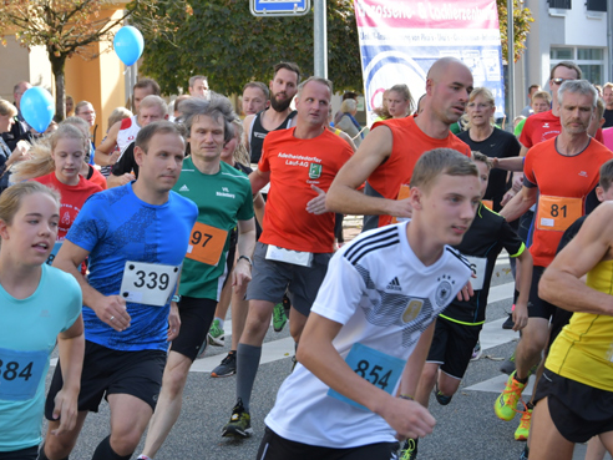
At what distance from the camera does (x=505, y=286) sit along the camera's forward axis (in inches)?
423

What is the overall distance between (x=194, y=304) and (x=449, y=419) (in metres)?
1.81

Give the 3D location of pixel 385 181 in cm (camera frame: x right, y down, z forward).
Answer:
(42, -26, 552)

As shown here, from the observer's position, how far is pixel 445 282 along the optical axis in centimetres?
333

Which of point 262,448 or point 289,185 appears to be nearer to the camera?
point 262,448

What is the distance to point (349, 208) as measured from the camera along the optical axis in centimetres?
523

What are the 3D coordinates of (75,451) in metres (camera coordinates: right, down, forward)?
(-1.26, 1.21, 5.67)

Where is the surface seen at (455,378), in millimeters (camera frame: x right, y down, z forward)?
(814, 811, 5668)

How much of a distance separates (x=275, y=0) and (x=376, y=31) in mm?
3064

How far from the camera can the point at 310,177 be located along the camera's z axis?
6366mm

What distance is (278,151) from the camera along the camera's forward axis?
6.49m

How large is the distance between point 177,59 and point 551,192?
541 inches

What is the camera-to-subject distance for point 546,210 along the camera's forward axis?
6.23m

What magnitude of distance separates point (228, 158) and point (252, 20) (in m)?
11.2

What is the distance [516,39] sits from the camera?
2893cm

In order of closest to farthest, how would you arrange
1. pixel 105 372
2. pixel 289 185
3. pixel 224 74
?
pixel 105 372 → pixel 289 185 → pixel 224 74

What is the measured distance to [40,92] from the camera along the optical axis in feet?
41.3

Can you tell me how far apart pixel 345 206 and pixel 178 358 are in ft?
3.75

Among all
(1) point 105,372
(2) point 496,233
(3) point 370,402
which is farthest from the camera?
(2) point 496,233

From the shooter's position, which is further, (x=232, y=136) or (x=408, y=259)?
(x=232, y=136)

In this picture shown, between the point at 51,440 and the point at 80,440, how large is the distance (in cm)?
166

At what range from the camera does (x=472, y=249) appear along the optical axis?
17.7 feet

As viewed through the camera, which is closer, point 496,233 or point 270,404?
point 496,233
